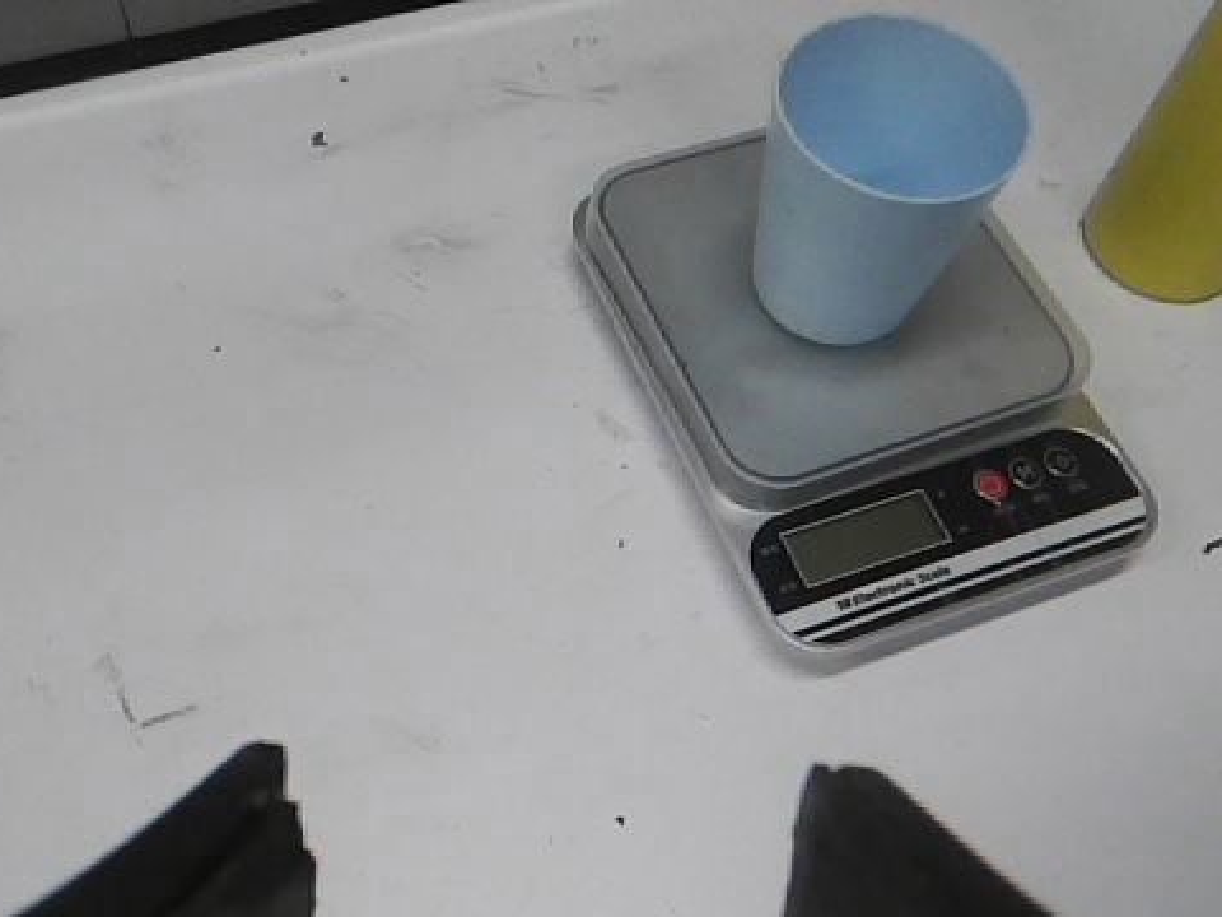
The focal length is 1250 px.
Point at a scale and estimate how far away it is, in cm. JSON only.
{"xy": [920, 482], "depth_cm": 42.3}
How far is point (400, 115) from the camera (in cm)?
51.7
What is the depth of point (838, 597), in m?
0.401
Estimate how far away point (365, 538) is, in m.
0.422
